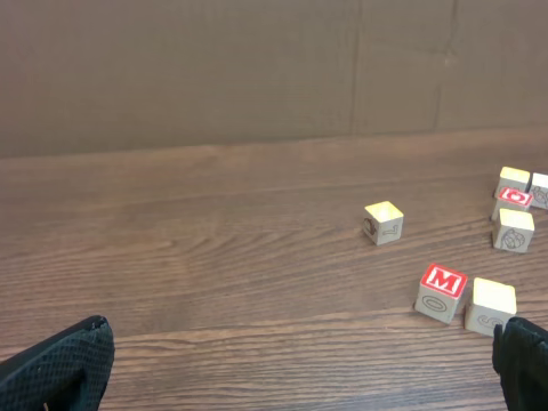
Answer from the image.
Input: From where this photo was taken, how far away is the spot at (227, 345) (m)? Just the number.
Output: 0.289
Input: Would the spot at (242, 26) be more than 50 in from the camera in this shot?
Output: no
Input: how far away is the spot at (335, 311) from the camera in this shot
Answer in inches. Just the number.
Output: 12.2
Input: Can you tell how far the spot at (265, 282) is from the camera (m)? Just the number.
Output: 0.344
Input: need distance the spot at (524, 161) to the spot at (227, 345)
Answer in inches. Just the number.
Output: 19.3
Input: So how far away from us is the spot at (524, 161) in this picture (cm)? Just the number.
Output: 51.2
